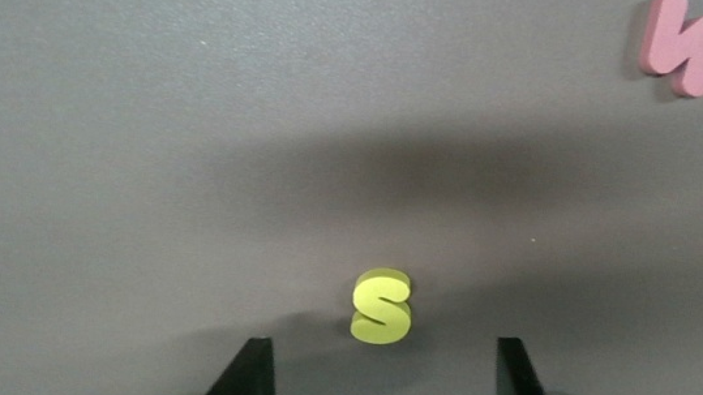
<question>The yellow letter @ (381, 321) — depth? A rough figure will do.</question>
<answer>Approximately 17 cm.</answer>
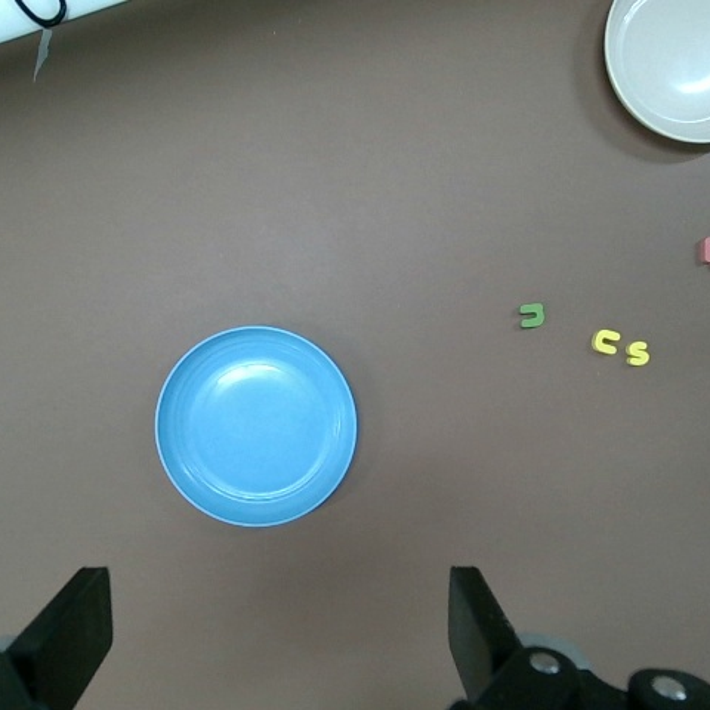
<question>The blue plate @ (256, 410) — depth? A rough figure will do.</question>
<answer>Approximately 58 cm.</answer>
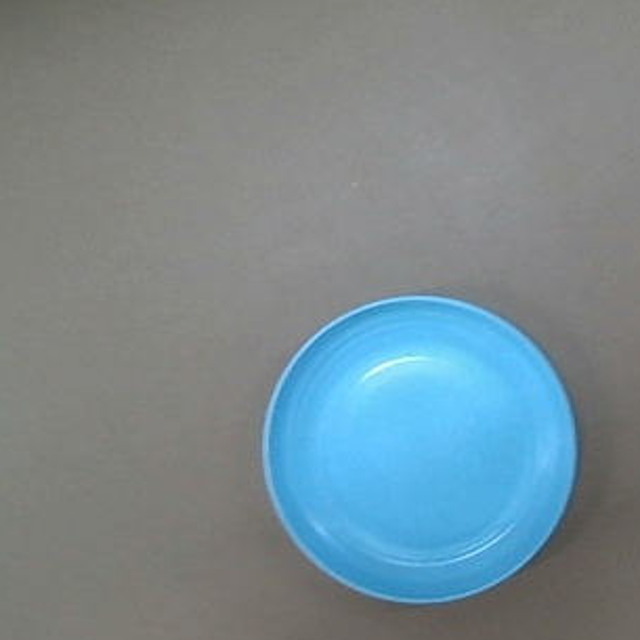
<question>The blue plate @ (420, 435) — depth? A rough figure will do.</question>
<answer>Approximately 53 cm.</answer>
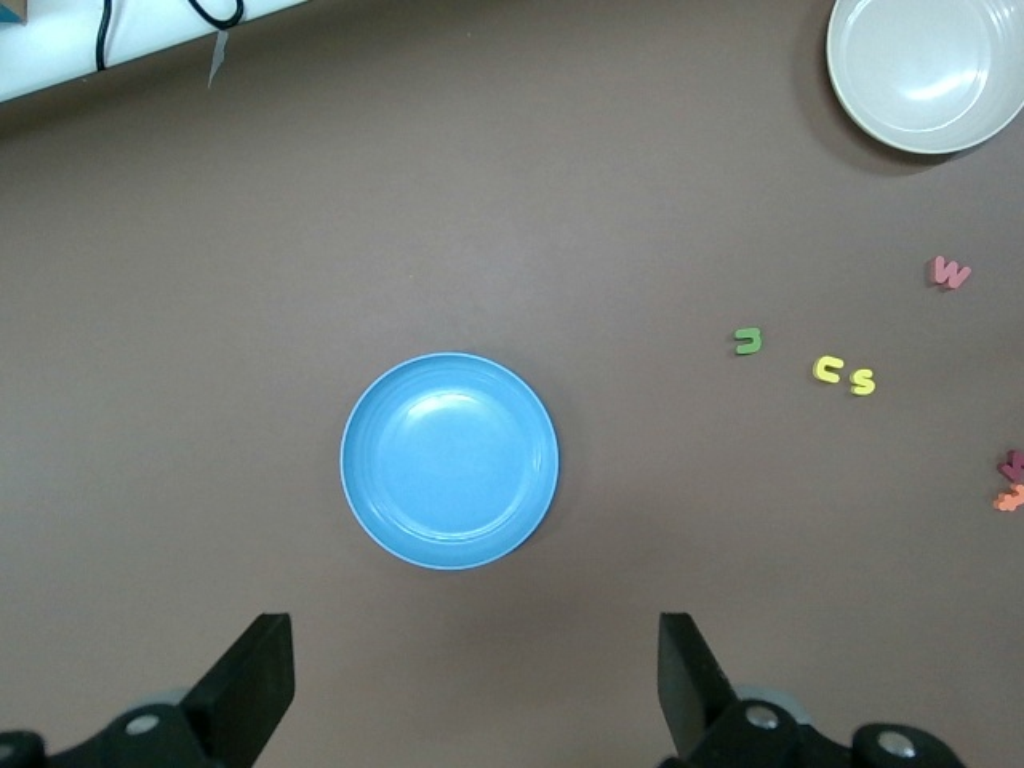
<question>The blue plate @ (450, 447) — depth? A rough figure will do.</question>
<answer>Approximately 58 cm.</answer>
